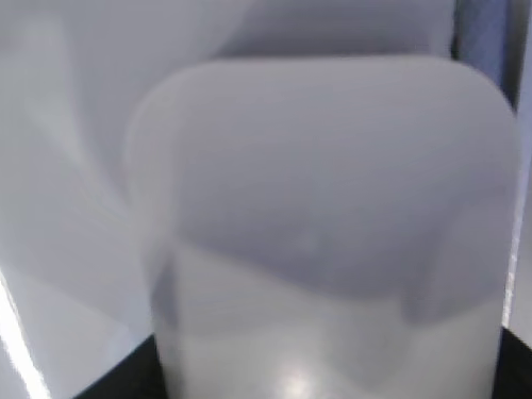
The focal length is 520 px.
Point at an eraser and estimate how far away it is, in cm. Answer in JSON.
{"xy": [328, 267], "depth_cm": 8.9}
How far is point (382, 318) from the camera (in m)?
0.092
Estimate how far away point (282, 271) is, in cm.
8.9
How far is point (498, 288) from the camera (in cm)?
9.1
